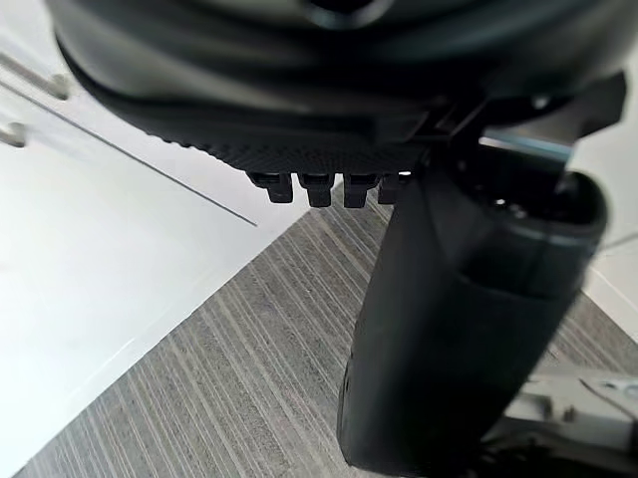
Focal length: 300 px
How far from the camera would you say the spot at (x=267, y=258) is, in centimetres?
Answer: 71.2 centimetres.
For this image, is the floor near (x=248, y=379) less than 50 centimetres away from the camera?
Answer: No.
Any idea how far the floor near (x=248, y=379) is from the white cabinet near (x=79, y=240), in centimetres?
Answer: 43.5 centimetres.
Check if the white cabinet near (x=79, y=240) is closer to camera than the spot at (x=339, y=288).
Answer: Yes.
